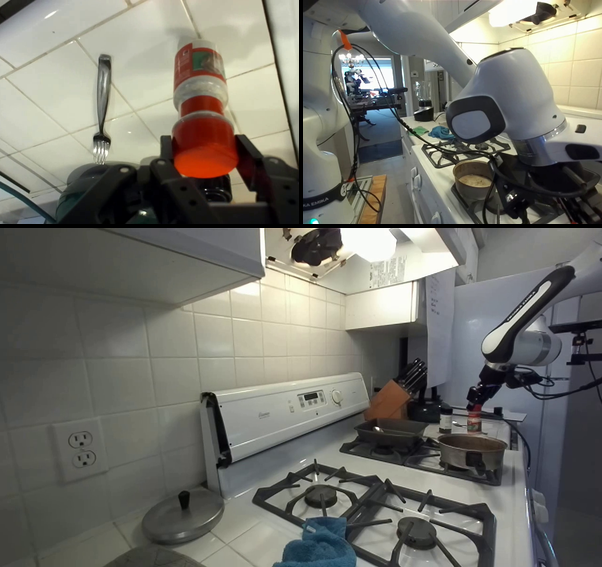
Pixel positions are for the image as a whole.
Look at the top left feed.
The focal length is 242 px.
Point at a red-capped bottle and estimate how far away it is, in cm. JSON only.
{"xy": [200, 85], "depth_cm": 17.8}
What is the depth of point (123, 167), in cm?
11.7
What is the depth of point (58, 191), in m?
0.48
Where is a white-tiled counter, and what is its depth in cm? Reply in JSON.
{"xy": [56, 82], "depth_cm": 28.7}
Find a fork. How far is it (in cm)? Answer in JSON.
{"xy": [103, 92], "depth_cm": 28.4}
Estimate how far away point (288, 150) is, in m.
0.34
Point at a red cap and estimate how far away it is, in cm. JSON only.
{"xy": [207, 141], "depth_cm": 14.5}
